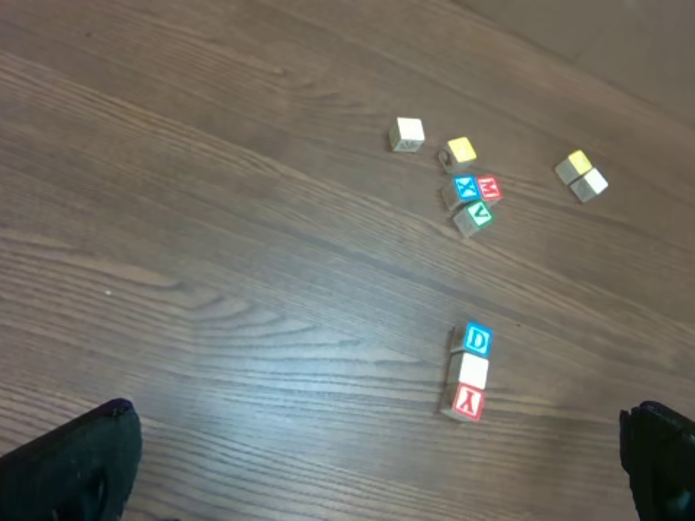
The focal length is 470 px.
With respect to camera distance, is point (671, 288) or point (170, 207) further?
point (671, 288)

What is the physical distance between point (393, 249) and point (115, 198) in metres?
0.282

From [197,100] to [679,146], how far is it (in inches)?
29.22

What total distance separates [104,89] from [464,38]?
474 millimetres

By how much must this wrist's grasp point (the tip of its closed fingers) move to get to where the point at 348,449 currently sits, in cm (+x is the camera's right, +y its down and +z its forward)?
(-0.4, 14.4, 34.7)

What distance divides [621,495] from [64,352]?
0.584 m

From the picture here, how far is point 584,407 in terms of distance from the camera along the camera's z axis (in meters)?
0.527

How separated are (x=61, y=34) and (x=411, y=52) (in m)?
0.404

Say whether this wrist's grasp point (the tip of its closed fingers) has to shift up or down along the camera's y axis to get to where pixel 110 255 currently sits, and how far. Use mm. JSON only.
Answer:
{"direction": "up", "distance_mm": 39}

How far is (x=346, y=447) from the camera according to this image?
0.442m

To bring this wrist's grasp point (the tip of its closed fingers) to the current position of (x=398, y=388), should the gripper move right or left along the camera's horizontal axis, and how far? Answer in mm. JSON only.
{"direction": "right", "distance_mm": 47}

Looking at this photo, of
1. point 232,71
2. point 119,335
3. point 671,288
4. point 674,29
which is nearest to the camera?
point 119,335

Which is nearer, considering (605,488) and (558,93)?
(605,488)

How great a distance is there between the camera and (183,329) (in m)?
0.438

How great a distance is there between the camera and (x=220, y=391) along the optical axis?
16.89 inches

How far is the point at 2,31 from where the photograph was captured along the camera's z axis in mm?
482

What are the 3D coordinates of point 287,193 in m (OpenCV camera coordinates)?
(-0.063, -0.072, 0.510)

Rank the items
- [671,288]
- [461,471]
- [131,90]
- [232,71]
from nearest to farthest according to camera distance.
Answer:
1. [461,471]
2. [131,90]
3. [232,71]
4. [671,288]

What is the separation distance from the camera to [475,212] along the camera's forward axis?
534mm

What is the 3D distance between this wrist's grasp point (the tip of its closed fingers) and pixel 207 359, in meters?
0.368

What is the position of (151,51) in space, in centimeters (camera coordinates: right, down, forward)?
(-21.1, -22.6, 52.0)

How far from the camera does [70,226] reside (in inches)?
17.32

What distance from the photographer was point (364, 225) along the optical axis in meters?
0.523

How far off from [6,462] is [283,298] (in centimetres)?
40.1

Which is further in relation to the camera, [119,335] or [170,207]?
[170,207]

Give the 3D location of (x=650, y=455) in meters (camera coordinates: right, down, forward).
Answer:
(0.056, 0.036, 0.083)

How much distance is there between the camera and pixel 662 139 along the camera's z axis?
2.386 feet
